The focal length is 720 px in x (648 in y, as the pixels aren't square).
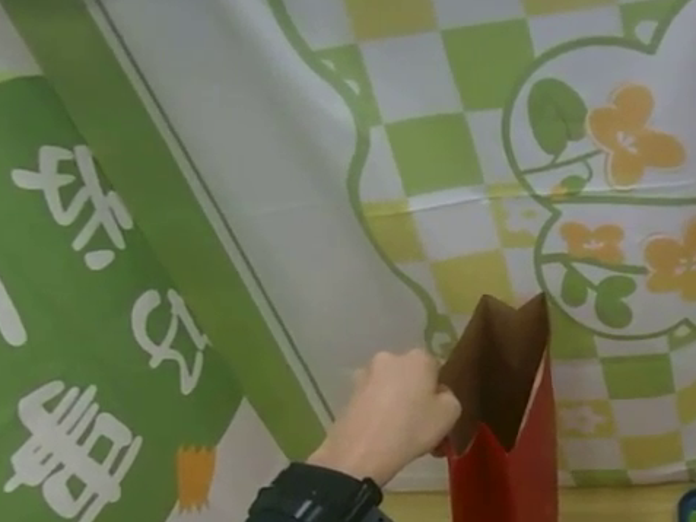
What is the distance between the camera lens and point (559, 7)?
551 mm

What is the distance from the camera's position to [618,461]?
0.79m

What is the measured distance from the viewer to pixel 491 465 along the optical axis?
1.507 ft

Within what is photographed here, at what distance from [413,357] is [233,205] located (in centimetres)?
35.9

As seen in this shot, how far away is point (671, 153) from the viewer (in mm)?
556

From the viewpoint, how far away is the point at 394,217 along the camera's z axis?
681 mm

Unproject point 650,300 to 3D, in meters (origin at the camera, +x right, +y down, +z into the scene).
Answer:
(0.272, 0.035, 0.628)

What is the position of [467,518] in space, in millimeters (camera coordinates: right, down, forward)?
(76, 198, 482)

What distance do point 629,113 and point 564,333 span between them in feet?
0.82

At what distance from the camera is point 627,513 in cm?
78.7

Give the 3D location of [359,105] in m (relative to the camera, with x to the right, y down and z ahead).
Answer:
(0.013, -0.143, 0.652)

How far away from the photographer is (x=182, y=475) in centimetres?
76.9

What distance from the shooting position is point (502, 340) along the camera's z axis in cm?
64.4

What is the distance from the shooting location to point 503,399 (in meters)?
0.67
